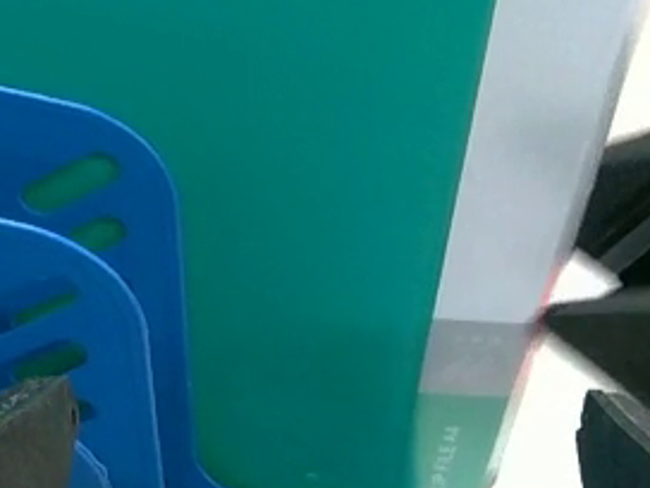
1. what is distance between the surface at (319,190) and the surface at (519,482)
0.375 metres
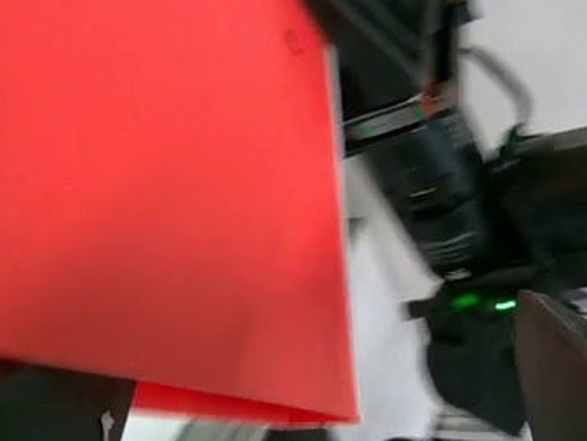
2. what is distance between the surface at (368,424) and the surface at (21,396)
0.567 metres
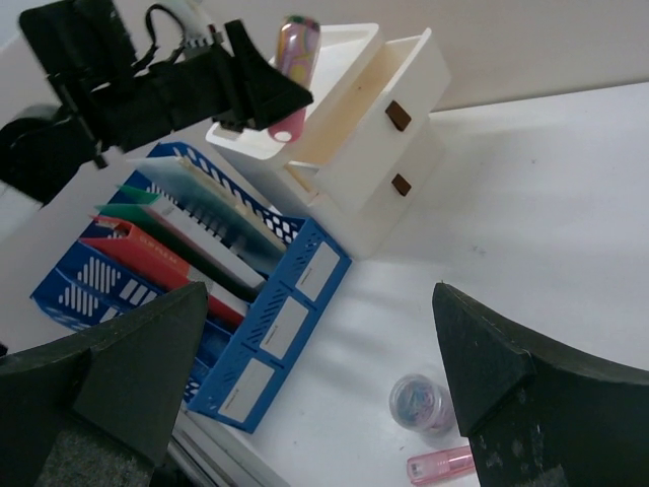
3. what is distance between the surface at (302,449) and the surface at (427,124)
0.541 metres
